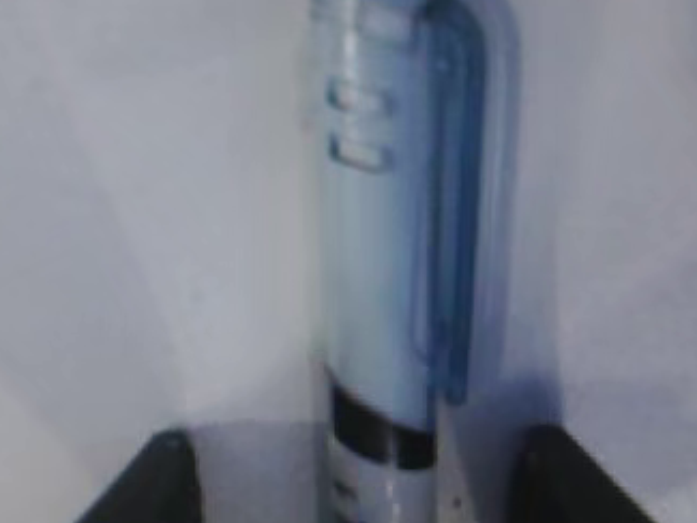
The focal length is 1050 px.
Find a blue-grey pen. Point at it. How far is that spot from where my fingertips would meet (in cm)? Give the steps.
Where the fingertips would meet: pixel (353, 460), depth ≈ 12.1 cm
Blue-grey pen: pixel (397, 61), depth ≈ 9.7 cm
Forward = object depth - fingertip depth = 9.7 - 12.1 = -2.4 cm
Right of the fingertips ≈ 0.4 cm
Down from the fingertips ≈ -4.2 cm
Total distance = sqrt(forward^2 + right^2 + down^2) = sqrt((-2.4)^2 + 0.4^2 + (-4.2)^2) = 4.9 cm
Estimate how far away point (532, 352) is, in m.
0.112
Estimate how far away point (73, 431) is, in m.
0.117
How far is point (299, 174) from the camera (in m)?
0.105
